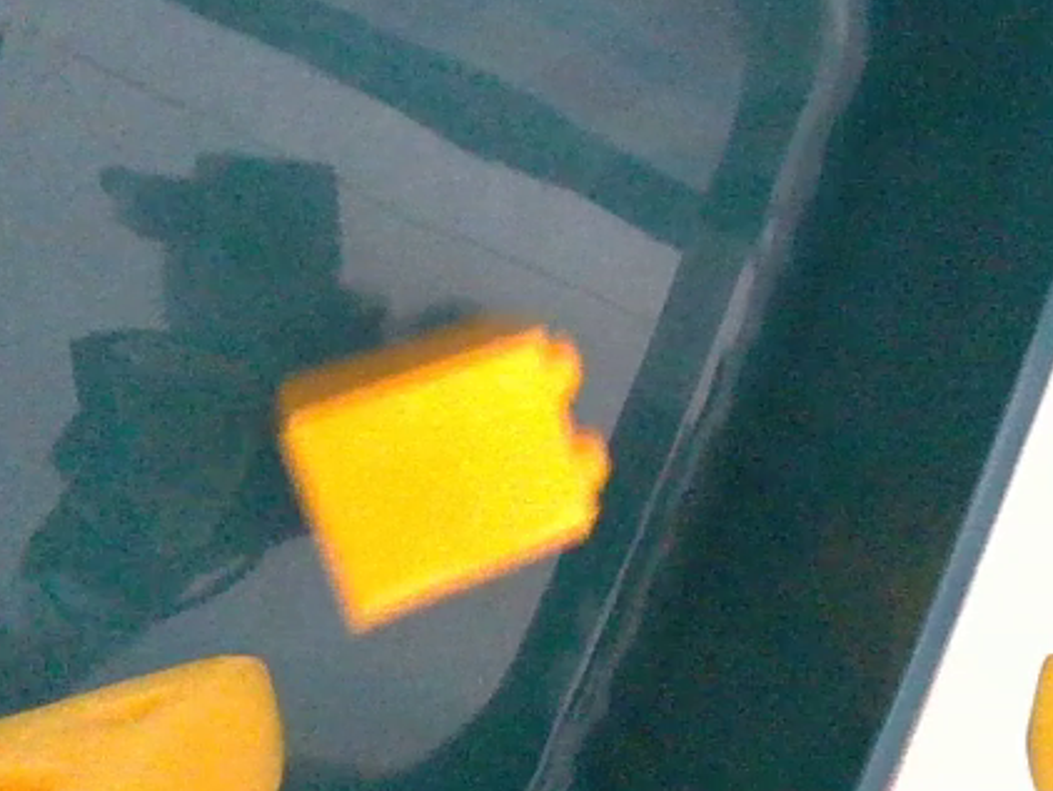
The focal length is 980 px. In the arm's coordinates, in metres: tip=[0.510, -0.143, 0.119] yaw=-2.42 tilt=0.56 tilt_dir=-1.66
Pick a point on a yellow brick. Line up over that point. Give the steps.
Yellow brick: at (440, 467)
Going straight down, the gripper lands at: (493, 550)
Gap right in the picture ≈ -0.007 m
Gap up in the picture ≈ 0.013 m
Picture right, in the arm's axes = (cos(yaw), sin(yaw)) = (cos(-2.42), sin(-2.42)) = (-0.751, -0.661)
Picture up, in the arm's axes = (-sin(yaw), cos(yaw)) = (0.661, -0.751)
Move = gap right × picture right + gap up × picture up = -0.007 × (-0.751, -0.661) + 0.013 × (0.661, -0.751) = (0.014, -0.005) m
Goal = tip + move = (0.510, -0.143) + (0.014, -0.005) = (0.524, -0.148) m
Length of the move = √(0.014² + (-0.005)²) = 0.015 m
Already lined up (within 0.02 m)? 0.015 < 0.02, so yes
